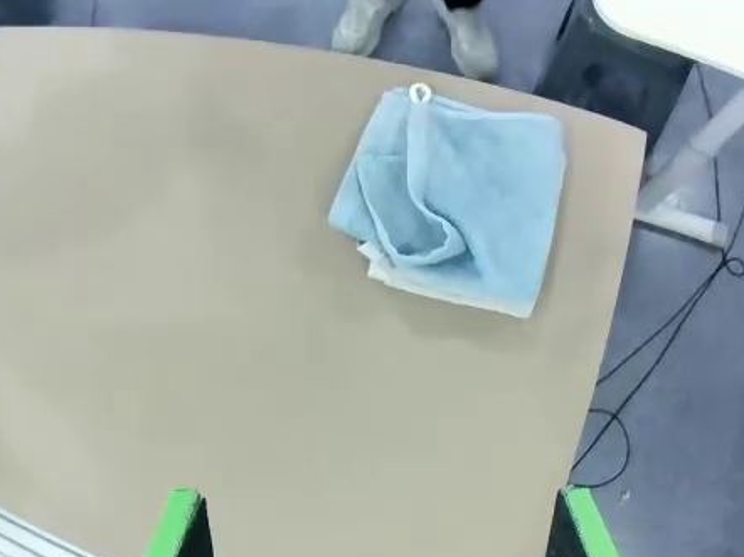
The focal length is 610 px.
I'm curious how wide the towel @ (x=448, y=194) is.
Probably around 8.0in.
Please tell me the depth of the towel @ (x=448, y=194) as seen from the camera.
20.8in, roughly.
